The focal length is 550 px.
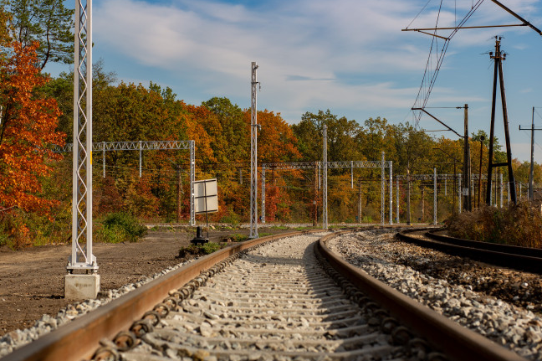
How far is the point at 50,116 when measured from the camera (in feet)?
64.1

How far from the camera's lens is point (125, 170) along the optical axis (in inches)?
2403

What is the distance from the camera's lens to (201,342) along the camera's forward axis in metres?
4.24

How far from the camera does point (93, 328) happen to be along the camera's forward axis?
3.67 meters

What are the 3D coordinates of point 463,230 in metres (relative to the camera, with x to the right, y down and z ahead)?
(8.97, 2.33, 25.64)

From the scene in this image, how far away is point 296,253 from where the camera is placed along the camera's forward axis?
52.5 ft

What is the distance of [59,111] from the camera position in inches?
797

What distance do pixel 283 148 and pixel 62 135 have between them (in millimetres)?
58166

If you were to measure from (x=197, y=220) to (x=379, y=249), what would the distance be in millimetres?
41819

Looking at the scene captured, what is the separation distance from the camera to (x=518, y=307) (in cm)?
661

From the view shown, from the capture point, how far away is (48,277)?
10.9 meters

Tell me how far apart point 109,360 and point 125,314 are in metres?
0.97

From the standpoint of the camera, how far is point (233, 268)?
10619 mm

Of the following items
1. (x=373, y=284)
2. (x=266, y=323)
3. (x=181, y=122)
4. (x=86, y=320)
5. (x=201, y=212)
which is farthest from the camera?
(x=181, y=122)

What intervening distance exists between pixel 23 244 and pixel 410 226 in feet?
134

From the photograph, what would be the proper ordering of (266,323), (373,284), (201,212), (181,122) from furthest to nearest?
(181,122)
(201,212)
(373,284)
(266,323)

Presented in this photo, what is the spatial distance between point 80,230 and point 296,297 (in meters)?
3.65

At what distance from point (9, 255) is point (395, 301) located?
48.5 feet

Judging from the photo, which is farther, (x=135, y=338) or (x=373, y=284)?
(x=373, y=284)

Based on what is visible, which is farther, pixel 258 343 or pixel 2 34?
pixel 2 34

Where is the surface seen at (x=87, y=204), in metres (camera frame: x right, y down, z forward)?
(-2.64, 0.35, 8.02)

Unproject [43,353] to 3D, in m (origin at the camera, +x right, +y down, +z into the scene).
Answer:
(-1.16, 0.88, 2.86)

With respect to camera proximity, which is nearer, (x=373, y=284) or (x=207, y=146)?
(x=373, y=284)
